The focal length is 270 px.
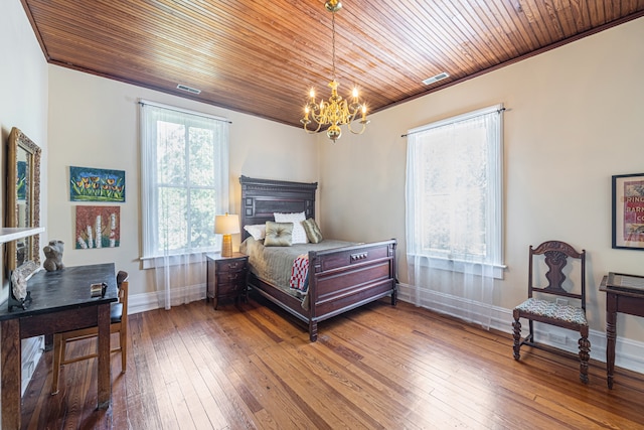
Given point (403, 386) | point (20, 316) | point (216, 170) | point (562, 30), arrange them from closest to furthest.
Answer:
point (20, 316) → point (403, 386) → point (562, 30) → point (216, 170)

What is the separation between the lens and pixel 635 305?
6.36ft

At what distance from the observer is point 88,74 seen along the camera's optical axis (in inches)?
123

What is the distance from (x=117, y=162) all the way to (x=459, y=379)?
14.2 ft

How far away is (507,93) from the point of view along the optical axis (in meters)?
2.90

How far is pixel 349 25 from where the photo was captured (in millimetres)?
2340

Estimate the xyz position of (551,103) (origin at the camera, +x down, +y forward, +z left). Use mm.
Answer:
(-1106, 2625, -2277)

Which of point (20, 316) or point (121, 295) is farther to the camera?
point (121, 295)

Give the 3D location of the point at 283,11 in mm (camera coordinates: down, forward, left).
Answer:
(-1666, 2172, 317)

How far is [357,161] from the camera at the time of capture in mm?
4520

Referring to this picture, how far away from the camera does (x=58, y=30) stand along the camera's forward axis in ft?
7.95

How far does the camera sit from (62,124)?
3.00 metres

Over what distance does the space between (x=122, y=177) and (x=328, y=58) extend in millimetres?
2888

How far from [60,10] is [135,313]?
3202 millimetres

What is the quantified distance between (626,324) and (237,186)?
15.3 ft

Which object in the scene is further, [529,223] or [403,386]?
[529,223]

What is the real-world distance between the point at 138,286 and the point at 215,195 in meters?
1.56

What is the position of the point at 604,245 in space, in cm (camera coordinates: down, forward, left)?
(27, 237, -252)

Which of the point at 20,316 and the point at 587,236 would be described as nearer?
the point at 20,316

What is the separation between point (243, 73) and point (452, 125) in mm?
2621

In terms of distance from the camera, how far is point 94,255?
3186mm

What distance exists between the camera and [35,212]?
2.31m

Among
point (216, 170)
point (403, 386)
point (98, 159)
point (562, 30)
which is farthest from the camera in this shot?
point (216, 170)
